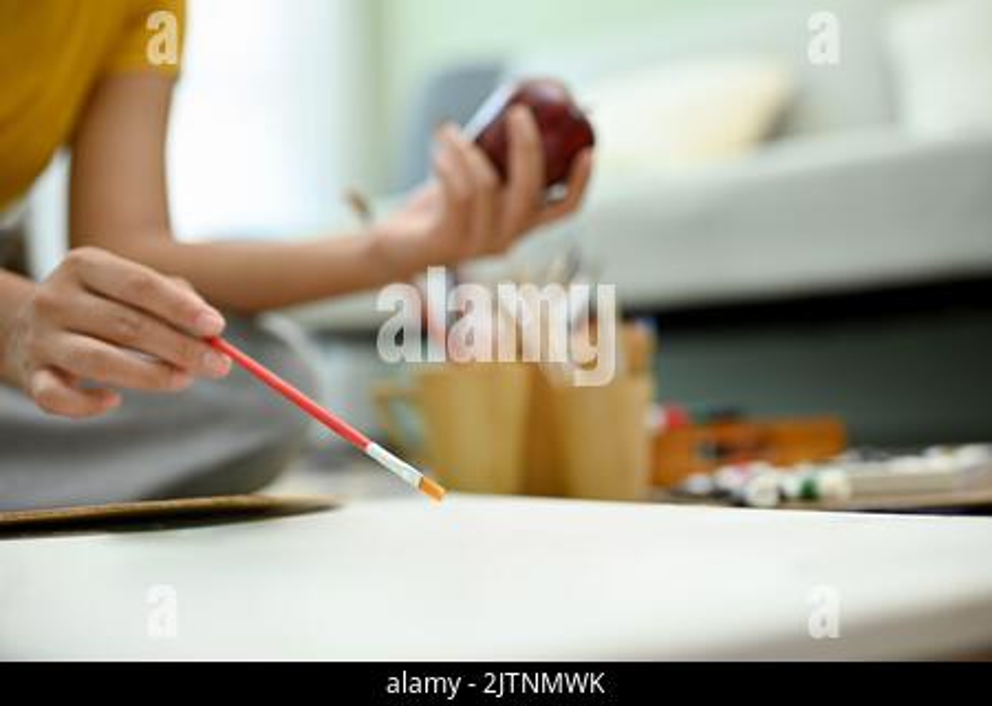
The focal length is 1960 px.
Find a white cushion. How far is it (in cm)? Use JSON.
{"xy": [686, 111], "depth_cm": 288.1}
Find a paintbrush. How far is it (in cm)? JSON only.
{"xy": [331, 420], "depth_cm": 105.4}
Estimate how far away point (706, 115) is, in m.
2.86
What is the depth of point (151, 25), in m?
1.33
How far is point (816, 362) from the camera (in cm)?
276.2
